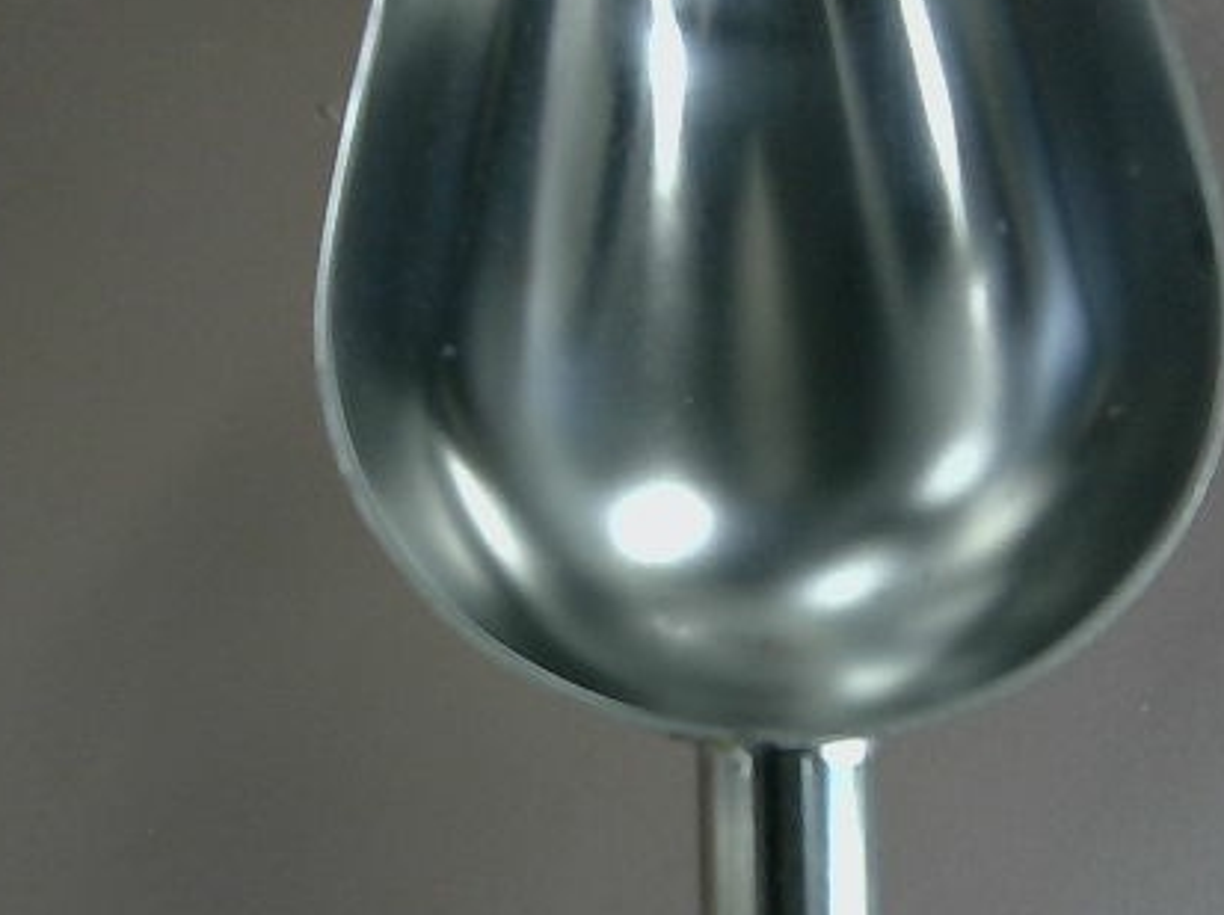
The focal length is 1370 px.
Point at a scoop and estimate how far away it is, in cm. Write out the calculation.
Pixel: (777, 318)
Opposite edges: (404, 568), (1151, 568)
Apparent size = 1151 - 404 = 747 px
Actual size ≈ 8.8 cm
Distance from the camera = focal length * actual size / apparent size = 1370 * 8.8 / 747 = 16.1 cm
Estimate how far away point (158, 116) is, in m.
0.33
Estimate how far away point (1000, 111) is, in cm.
18.4
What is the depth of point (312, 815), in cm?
31.5
